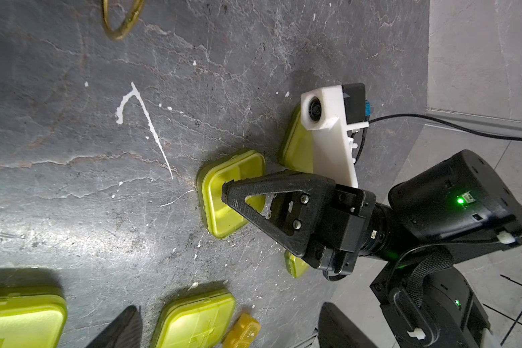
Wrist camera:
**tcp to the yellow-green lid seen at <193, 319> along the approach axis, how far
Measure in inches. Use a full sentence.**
The forward distance from the fingertips along the gripper's axis to the yellow-green lid seen at <193, 319> is 3.6in.

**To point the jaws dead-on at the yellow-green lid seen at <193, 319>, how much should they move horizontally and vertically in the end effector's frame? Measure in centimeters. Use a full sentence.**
The alignment correction needed for the yellow-green lid seen at <193, 319> in the end effector's frame is 3.7cm to the left and 12.8cm down.

